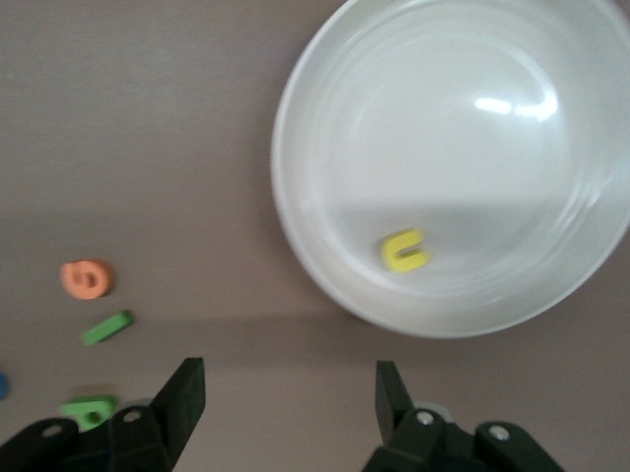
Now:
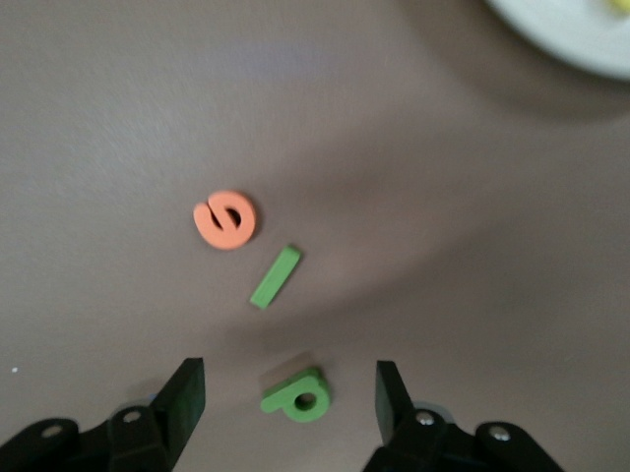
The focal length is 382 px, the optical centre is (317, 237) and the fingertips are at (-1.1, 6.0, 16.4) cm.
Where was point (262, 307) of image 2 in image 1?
[86, 345]
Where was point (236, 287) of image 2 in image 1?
[73, 326]
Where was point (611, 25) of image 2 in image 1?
[381, 273]
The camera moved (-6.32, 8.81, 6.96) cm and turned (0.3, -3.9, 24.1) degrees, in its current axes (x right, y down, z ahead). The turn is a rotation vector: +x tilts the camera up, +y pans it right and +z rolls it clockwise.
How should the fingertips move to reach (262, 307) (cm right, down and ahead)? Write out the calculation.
Same point in image 1: (86, 345)
Lens distortion: small
Corrected for the turn = (86, 345) rotated by (-0.3, 3.9, -24.1) degrees = (181, 421)
Disparity in y = 421 - 307 = 114 px
Pixels from centre = 421 - 237 = 184 px
Depth = (focal length · move down - pixels from centre · move ahead) / disparity = (382 · 8.81 - 184 · 6.96) / 114 = (3365.42 - 1280.64) / 114 = 2084.78 / 114 = 18.3 cm
Right of the camera = (x - centre x) · depth / focal length = (262 - 317) · 18.3 / 382 = -2.6 cm
Down from the camera = (y - centre y) · depth / focal length = (307 - 237) · 18.3 / 382 = 3.4 cm
Offset = (right, down, depth) - fingertips = (-2.6, 3.4, 18.3) - (-1.1, 6.0, 16.4) = (-1.5, -2.6, 1.9) cm
Would closing now pinch that exact spot? no
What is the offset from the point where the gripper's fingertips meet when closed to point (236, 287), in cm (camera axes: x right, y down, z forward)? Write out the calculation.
Same point in image 1: (73, 326)
Lens distortion: small
Corrected for the turn = (73, 326) rotated by (-0.3, 3.9, -24.1) degrees = (162, 408)
Disparity in y = 408 - 287 = 121 px
Pixels from centre = 408 - 237 = 171 px
Depth = (focal length · move down - pixels from centre · move ahead) / disparity = (382 · 8.81 - 171 · 6.96) / 121 = (3365.42 - 1190.16) / 121 = 2175.26 / 121 = 18.0 cm
Right of the camera = (x - centre x) · depth / focal length = (236 - 317) · 18.0 / 382 = -3.8 cm
Down from the camera = (y - centre y) · depth / focal length = (287 - 237) · 18.0 / 382 = 2.4 cm
Offset = (right, down, depth) - fingertips = (-3.8, 2.4, 18.0) - (-1.1, 6.0, 16.4) = (-2.7, -3.6, 1.6) cm
Would closing now pinch that exact spot? no
